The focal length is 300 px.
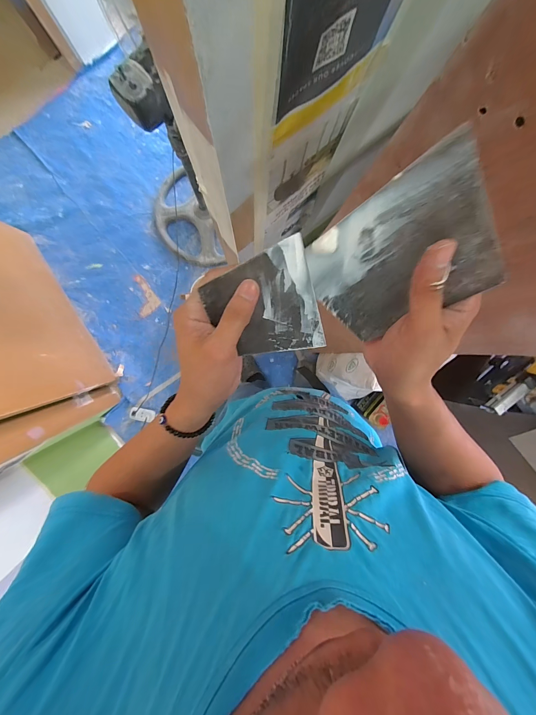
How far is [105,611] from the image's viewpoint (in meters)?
0.197

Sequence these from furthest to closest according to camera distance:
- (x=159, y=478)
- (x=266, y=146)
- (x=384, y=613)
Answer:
(x=159, y=478) → (x=266, y=146) → (x=384, y=613)

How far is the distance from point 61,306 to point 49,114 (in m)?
0.878

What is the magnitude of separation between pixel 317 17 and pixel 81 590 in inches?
17.45

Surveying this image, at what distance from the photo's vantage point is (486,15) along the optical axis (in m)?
0.211

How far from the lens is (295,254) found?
25.0 centimetres

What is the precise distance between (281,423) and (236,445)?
67 millimetres

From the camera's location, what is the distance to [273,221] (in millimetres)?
559

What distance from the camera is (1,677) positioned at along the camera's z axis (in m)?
0.170

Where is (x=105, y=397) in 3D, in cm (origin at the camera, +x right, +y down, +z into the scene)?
(-74.2, 18.3, 134.7)

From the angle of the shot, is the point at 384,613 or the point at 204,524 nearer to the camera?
the point at 384,613

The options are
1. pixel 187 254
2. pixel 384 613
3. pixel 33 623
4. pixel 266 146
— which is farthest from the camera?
pixel 187 254

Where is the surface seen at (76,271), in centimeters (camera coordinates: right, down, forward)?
(-93.1, -41.7, 143.2)

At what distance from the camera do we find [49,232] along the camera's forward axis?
53.67 inches

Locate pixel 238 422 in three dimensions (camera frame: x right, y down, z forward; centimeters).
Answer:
(-4.0, 8.8, 39.7)

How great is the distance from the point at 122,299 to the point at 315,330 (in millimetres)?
1466

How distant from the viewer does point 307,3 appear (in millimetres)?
192

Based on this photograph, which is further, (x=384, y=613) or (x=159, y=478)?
(x=159, y=478)

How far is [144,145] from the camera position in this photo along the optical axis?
1.380 m

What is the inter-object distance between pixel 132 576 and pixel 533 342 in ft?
1.617

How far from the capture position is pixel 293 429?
0.357m

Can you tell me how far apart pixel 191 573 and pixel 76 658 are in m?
0.073

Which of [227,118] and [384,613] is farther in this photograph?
[227,118]
